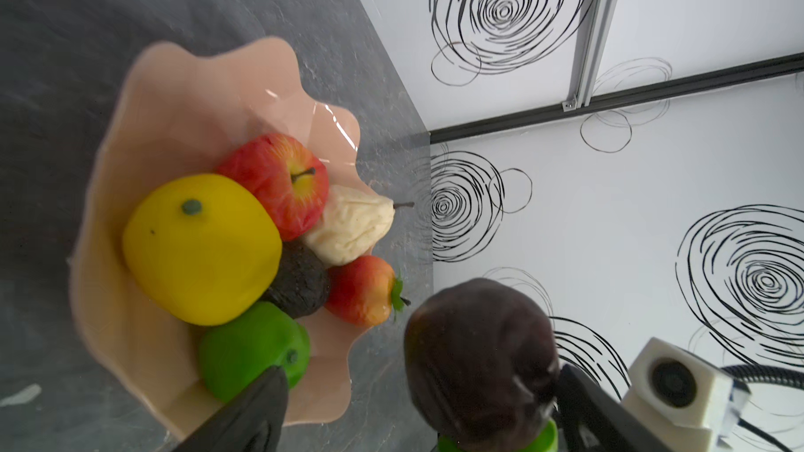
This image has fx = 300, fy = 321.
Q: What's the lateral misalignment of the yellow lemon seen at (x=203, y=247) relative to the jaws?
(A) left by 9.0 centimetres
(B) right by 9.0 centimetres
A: (A) left by 9.0 centimetres
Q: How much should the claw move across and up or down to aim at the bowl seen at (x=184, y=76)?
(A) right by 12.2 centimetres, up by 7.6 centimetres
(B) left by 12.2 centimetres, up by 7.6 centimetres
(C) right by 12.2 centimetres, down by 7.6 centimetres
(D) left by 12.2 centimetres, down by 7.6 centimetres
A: (B) left by 12.2 centimetres, up by 7.6 centimetres
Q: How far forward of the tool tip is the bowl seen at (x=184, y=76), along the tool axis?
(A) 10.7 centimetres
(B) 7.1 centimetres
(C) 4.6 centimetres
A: (A) 10.7 centimetres
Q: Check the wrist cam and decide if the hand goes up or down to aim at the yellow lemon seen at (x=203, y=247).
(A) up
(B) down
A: (A) up
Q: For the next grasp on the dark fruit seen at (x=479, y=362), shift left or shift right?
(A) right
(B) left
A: (A) right
